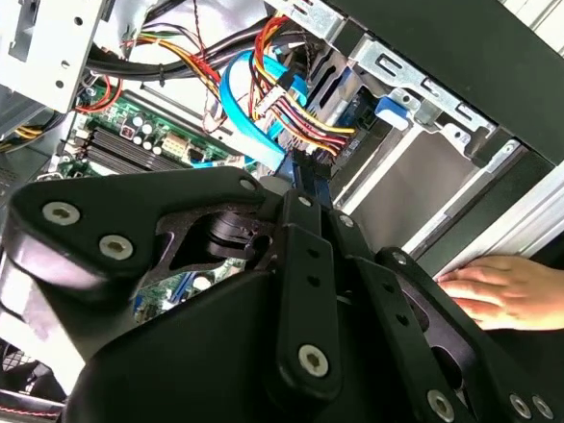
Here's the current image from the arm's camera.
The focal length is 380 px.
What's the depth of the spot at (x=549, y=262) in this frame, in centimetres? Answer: Approximately 47.1 cm
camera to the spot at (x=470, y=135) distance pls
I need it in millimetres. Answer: Approximately 194 mm
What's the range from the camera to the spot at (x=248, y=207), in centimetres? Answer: Approximately 11.2 cm
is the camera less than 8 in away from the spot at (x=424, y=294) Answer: Yes
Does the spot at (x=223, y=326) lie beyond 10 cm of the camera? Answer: No
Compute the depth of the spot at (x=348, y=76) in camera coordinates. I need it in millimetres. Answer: Approximately 210 mm
